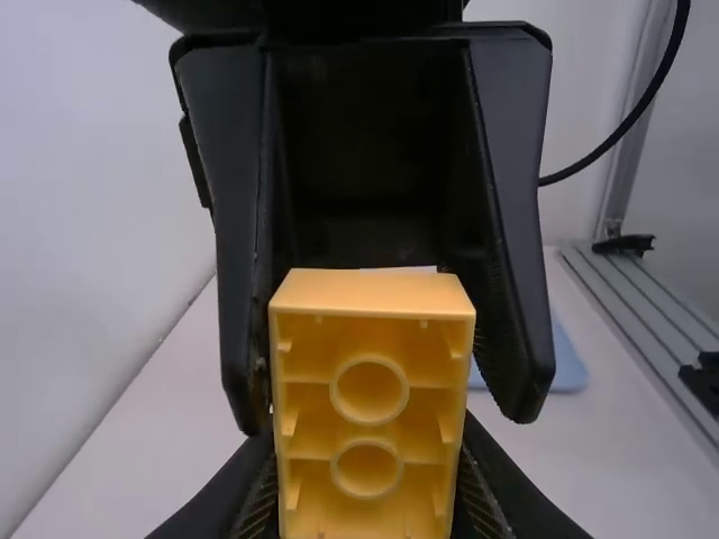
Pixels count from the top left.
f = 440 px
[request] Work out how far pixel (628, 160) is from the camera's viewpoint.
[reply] Pixel (628, 160) is at a depth of 84.5 cm.
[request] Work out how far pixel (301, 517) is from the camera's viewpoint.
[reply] Pixel (301, 517) is at a depth of 7.8 cm.
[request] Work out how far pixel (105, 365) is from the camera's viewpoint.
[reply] Pixel (105, 365) is at a depth of 54.2 cm.
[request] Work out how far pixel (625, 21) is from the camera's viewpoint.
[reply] Pixel (625, 21) is at a depth of 75.8 cm.
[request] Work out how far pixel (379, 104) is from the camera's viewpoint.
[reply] Pixel (379, 104) is at a depth of 11.4 cm.
